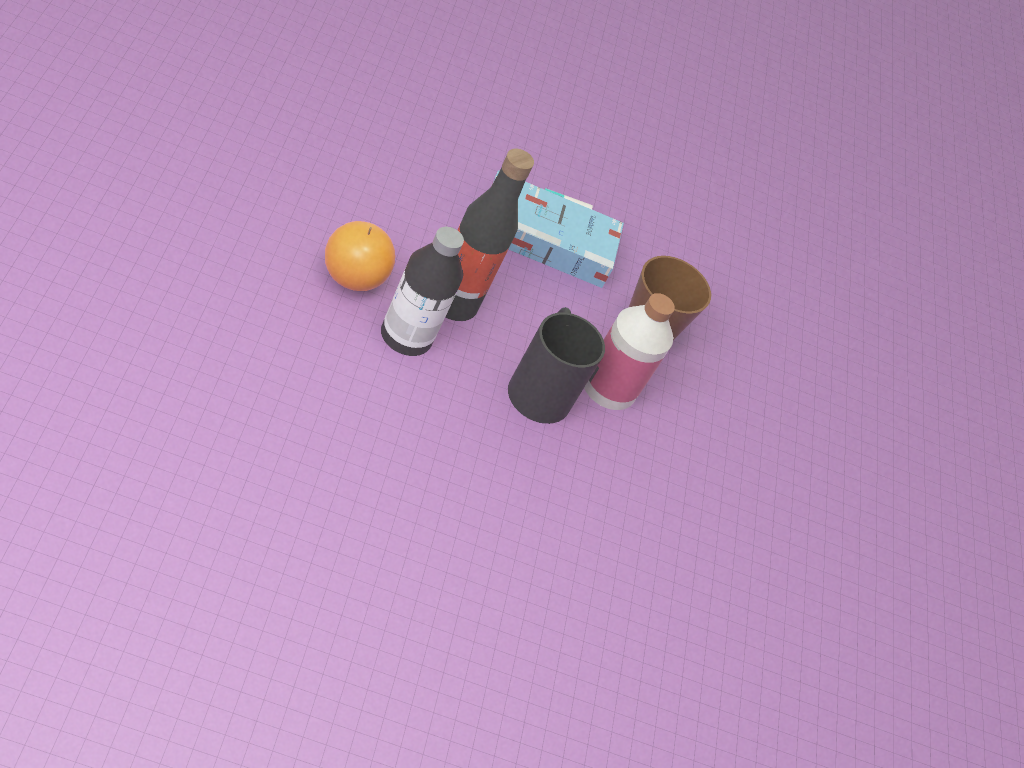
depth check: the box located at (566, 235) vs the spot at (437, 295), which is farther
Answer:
box located at (566, 235)
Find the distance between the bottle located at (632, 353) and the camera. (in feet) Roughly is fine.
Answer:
5
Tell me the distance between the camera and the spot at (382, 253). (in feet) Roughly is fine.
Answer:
5
